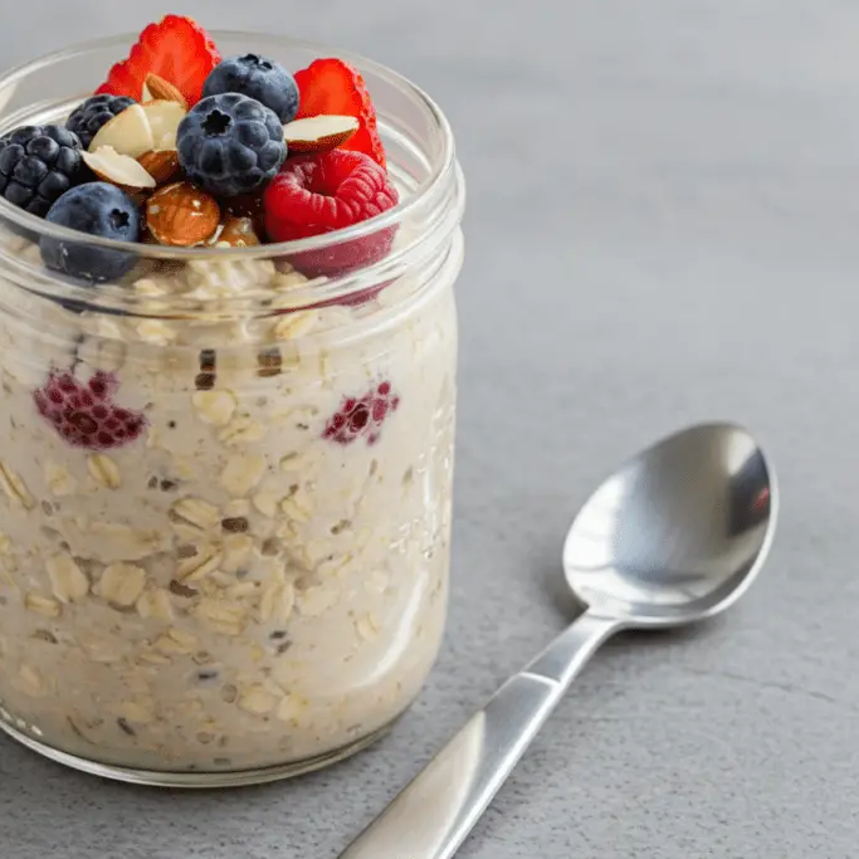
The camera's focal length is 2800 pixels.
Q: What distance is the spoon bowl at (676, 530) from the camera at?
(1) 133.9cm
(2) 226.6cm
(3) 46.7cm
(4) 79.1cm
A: 3
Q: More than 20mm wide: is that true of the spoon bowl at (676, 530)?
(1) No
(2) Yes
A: 2
